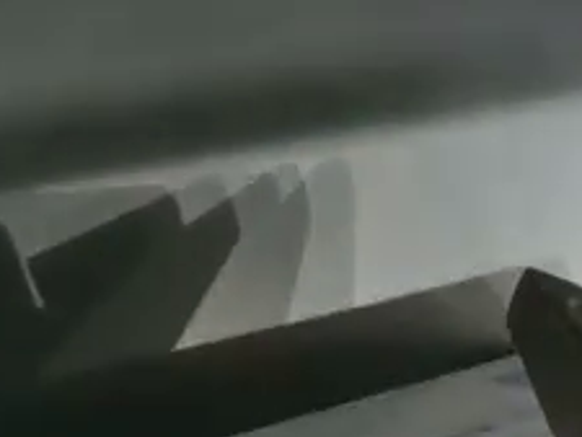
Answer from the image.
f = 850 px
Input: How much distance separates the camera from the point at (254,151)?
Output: 0.185 meters
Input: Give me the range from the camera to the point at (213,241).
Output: 0.181 meters
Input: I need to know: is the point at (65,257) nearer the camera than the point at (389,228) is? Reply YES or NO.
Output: YES
